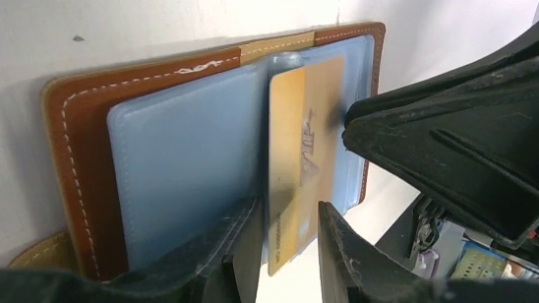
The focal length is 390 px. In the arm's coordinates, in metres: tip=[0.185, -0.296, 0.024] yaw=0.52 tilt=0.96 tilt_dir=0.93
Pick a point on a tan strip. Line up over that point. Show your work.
Tan strip: pixel (253, 50)
Spot straight below the gripper: (272, 197)
Offset right in the picture ≈ -0.001 m
Offset up in the picture ≈ 0.057 m
Picture right, in the arm's axes = (cos(yaw), sin(yaw)) = (cos(0.52), sin(0.52)) = (0.868, 0.497)
Picture up, in the arm's axes = (-sin(yaw), cos(yaw)) = (-0.497, 0.868)
Move = offset right · picture right + offset up · picture up = -0.001 · (0.868, 0.497) + 0.057 · (-0.497, 0.868) = (-0.029, 0.049) m
New position = tip + move = (0.185, -0.296) + (-0.029, 0.049) = (0.156, -0.247) m
Distance to move = √((-0.029)² + 0.049²) = 0.057 m
Lined up before moving (within 0.02 m)? 0.057 ≥ 0.02, so no
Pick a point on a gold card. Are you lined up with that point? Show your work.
Gold card: pixel (306, 94)
Spot straight below the gripper: (272, 197)
Offset right in the picture ≈ 0.023 m
Offset up in the picture ≈ 0.035 m
Picture right, in the arm's axes = (cos(yaw), sin(yaw)) = (cos(0.52), sin(0.52)) = (0.868, 0.497)
Picture up, in the arm's axes = (-sin(yaw), cos(yaw)) = (-0.497, 0.868)
Move = offset right · picture right + offset up · picture up = 0.023 · (0.868, 0.497) + 0.035 · (-0.497, 0.868) = (0.003, 0.042) m
New position = tip + move = (0.185, -0.296) + (0.003, 0.042) = (0.188, -0.254) m
Distance to move = √(0.003² + 0.042²) = 0.042 m
Lined up (within 0.02 m)? 0.042 ≥ 0.02, so no
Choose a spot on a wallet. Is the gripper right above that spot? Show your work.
Wallet: pixel (78, 102)
Spot straight below the gripper: (272, 197)
Offset right in the picture ≈ -0.058 m
Offset up in the picture ≈ 0.059 m
Picture right, in the arm's axes = (cos(yaw), sin(yaw)) = (cos(0.52), sin(0.52)) = (0.868, 0.497)
Picture up, in the arm's axes = (-sin(yaw), cos(yaw)) = (-0.497, 0.868)
Move = offset right · picture right + offset up · picture up = -0.058 · (0.868, 0.497) + 0.059 · (-0.497, 0.868) = (-0.080, 0.022) m
New position = tip + move = (0.185, -0.296) + (-0.080, 0.022) = (0.105, -0.274) m
Distance to move = √((-0.080)² + 0.022²) = 0.083 m
Lined up (within 0.02 m)? 0.083 ≥ 0.02, so no
